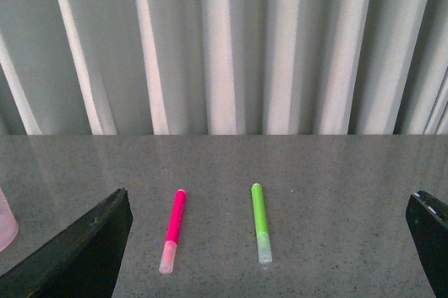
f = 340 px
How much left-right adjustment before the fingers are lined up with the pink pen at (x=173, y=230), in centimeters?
left: 8.8cm
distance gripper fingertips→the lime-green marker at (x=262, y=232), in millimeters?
350mm
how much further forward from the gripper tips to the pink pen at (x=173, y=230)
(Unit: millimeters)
230mm
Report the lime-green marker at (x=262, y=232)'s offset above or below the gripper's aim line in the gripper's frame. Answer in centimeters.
down: 26.5cm
